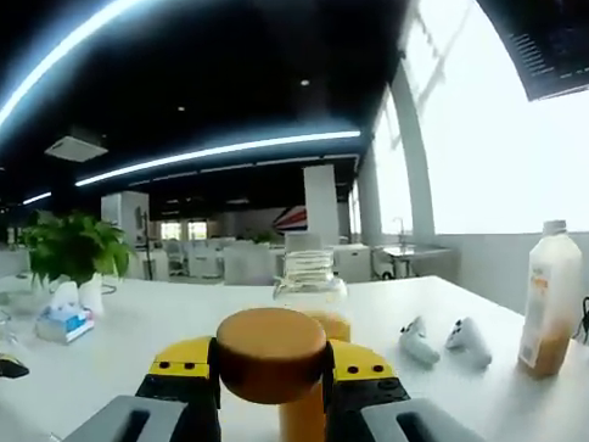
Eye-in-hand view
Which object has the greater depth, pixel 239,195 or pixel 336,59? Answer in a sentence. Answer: In terms of distance to the camera, between pixel 239,195 and pixel 336,59 the larger belongs to pixel 239,195.
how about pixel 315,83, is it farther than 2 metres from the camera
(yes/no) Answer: yes
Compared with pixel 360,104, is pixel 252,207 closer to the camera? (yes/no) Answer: no
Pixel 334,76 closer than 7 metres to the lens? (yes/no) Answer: yes
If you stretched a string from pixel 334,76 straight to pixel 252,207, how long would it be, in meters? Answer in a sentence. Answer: The segment joining pixel 334,76 and pixel 252,207 has a length of 3.1 metres.
